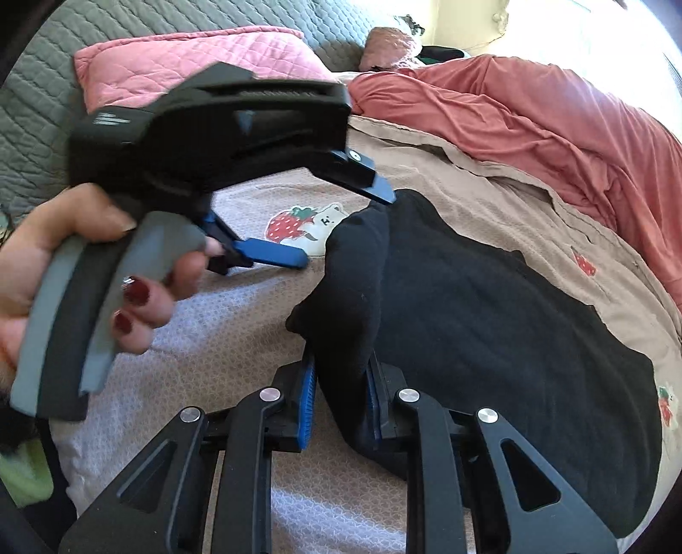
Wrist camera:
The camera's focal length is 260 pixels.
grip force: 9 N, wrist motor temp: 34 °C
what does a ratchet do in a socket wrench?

It lets the handle swing back freely while only driving the fastener in one direction.

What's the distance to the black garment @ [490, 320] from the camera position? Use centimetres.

16.0

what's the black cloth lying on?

A strawberry-patterned bed sheet

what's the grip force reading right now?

The grip force reads 9 N.

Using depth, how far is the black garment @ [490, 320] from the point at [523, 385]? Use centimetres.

5.3

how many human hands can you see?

There is one human hand in view.

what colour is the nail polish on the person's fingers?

The nail polish is dark red.

